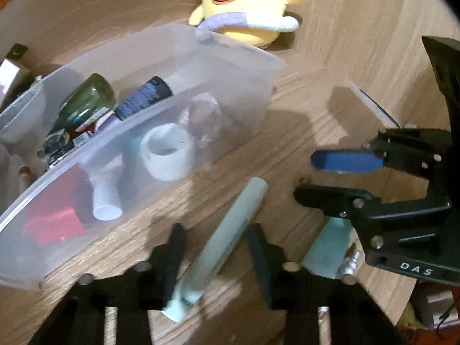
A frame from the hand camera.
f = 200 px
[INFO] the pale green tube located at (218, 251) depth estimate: 11.0 cm
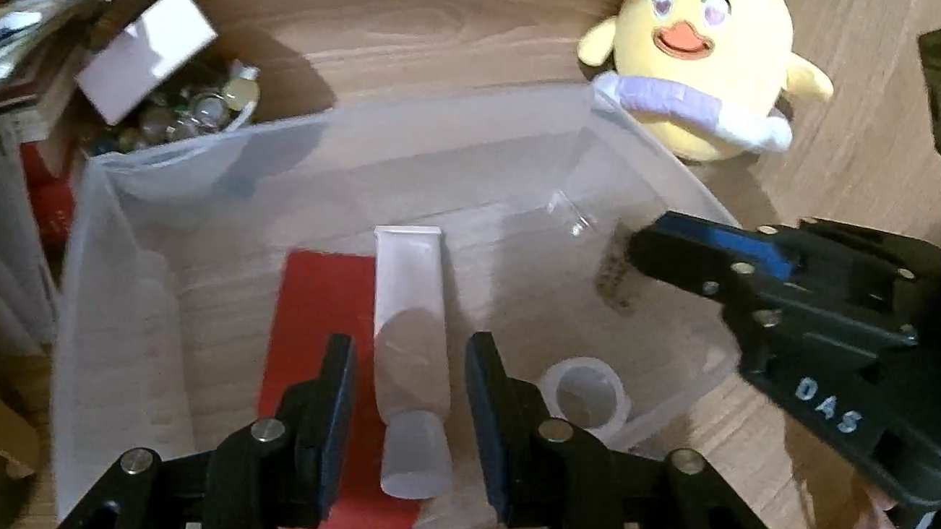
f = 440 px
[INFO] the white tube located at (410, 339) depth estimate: 17.4 cm
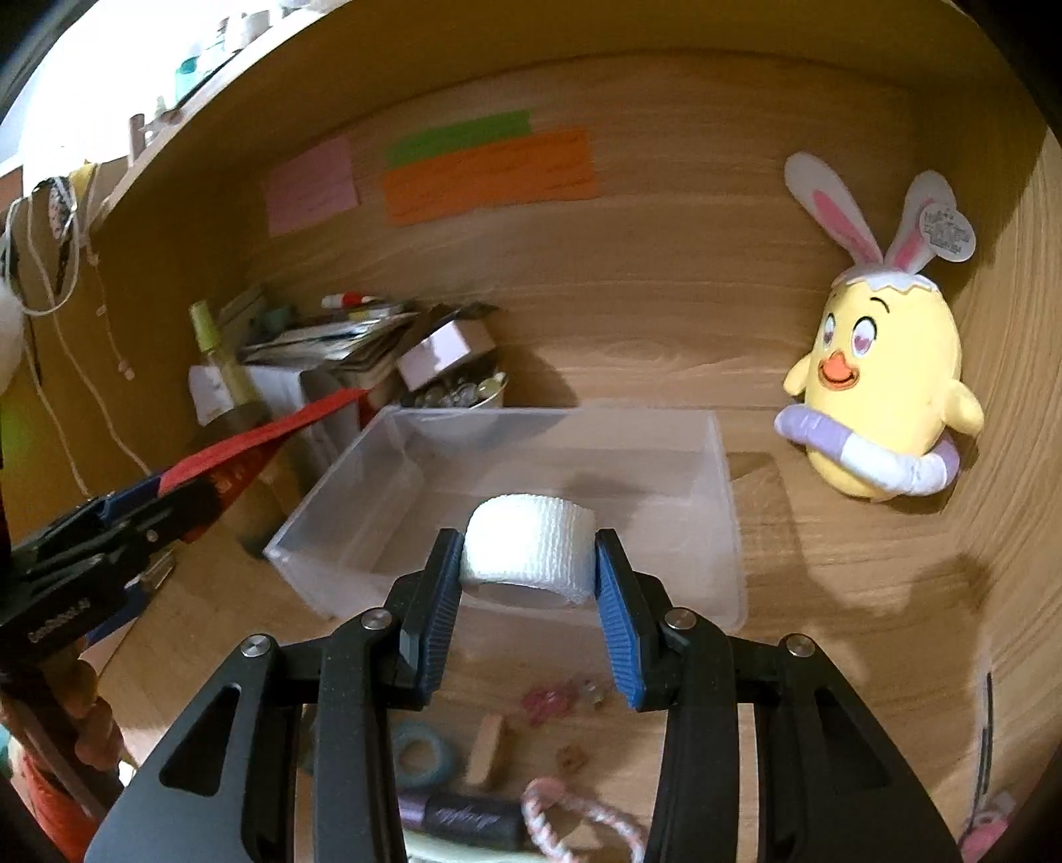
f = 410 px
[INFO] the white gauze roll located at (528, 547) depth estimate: 10.1 cm
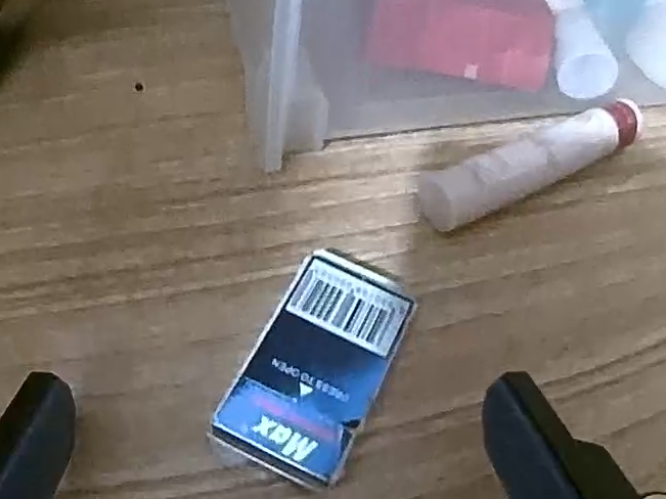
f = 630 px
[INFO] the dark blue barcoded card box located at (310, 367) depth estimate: 12.7 cm
